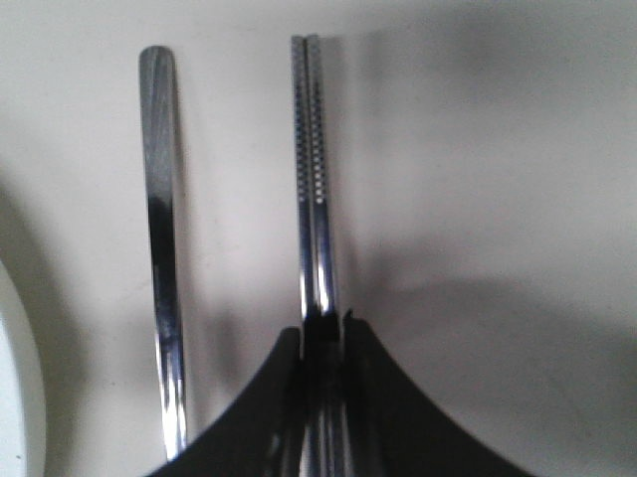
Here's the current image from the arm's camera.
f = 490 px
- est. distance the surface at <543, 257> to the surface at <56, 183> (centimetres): 14
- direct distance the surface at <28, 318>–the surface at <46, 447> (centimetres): 4
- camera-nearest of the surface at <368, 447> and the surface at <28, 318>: surface at <368, 447>
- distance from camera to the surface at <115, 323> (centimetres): 14
